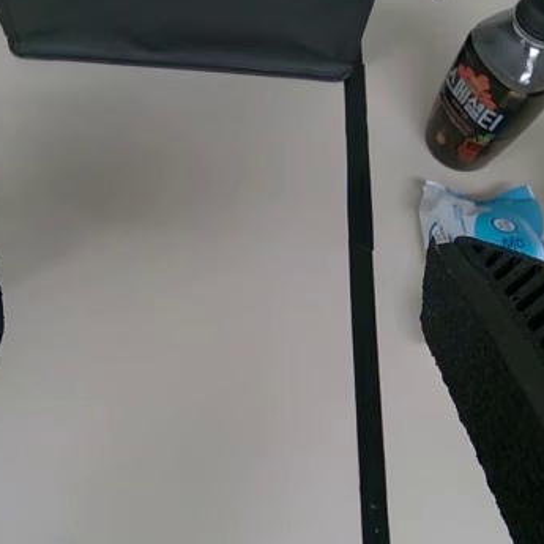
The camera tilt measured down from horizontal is 69 deg.
